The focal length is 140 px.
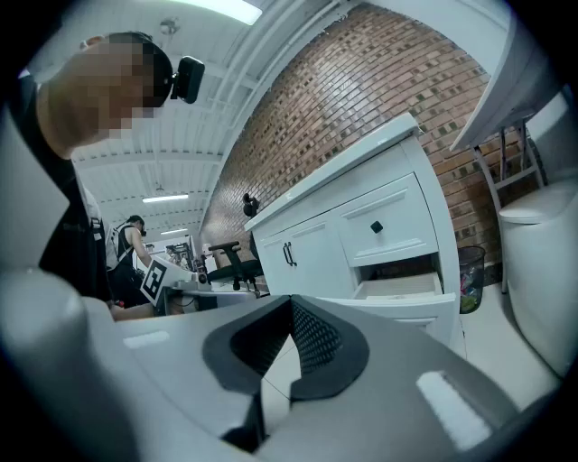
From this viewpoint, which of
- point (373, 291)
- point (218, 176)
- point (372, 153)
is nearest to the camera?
point (372, 153)

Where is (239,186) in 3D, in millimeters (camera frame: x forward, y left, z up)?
(2045, 795, 690)

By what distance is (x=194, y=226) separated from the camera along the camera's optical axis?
436.3 cm

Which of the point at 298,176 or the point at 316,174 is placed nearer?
the point at 316,174

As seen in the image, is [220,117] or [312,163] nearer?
[312,163]

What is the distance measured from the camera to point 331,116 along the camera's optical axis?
0.804m

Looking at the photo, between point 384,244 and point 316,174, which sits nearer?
point 384,244

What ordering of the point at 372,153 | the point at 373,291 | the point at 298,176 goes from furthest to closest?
the point at 298,176
the point at 373,291
the point at 372,153

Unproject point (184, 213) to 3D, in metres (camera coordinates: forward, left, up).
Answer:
(3.903, 3.521, 0.545)

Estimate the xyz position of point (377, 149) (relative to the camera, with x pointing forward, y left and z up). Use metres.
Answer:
(0.307, -0.243, 0.222)

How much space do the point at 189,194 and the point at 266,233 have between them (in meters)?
4.082

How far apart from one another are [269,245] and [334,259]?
442 millimetres

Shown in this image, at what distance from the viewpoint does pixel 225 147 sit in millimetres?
2421

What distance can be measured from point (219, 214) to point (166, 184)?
70.46 inches

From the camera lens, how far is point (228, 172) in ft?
7.694

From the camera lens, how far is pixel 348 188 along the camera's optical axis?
0.420 meters

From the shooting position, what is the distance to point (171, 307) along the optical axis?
14.3 cm

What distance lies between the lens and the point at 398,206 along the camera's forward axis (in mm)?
314

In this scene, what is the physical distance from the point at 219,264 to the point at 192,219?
2008mm

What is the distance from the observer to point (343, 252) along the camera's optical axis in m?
0.472

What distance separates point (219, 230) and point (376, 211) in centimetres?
383.7

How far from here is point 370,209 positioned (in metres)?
0.377

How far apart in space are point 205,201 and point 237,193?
2.648 meters
